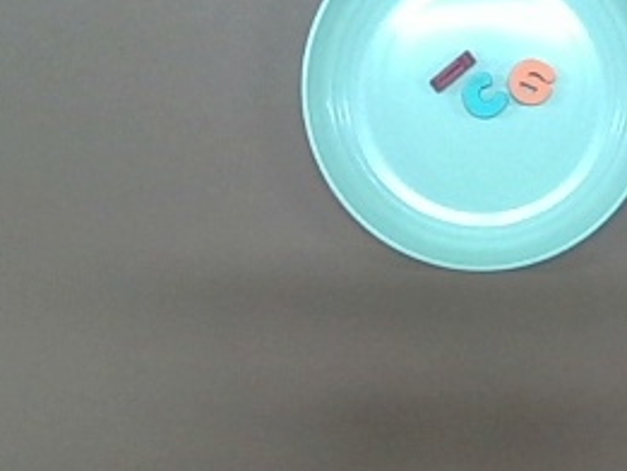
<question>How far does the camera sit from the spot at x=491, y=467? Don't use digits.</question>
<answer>Fifty-six centimetres</answer>
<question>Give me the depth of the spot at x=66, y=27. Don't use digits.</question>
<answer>Fifty-six centimetres</answer>
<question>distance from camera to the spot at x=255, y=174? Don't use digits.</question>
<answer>Fifty-six centimetres</answer>
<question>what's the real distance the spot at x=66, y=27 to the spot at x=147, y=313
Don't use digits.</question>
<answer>Seventeen centimetres</answer>
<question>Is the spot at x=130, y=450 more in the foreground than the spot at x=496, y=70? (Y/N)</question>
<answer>N</answer>
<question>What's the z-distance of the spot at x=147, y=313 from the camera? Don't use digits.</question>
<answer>Fifty-eight centimetres</answer>
